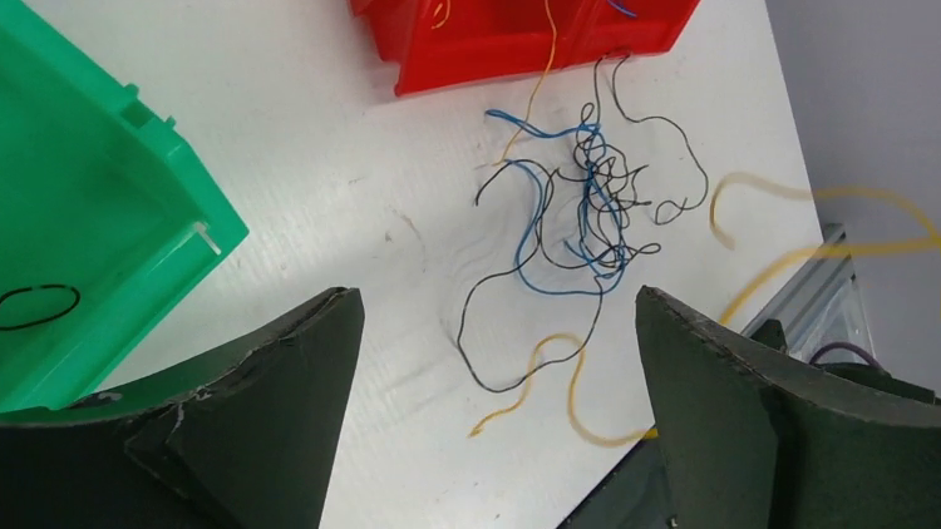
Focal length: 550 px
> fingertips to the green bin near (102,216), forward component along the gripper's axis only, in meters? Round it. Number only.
0.07
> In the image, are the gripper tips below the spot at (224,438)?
No.
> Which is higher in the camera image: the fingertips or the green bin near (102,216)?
The green bin near (102,216).
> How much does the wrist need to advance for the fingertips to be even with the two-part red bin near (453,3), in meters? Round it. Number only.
0.24
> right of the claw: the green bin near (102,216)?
No.
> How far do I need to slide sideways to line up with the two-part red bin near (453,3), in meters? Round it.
left: 0.03
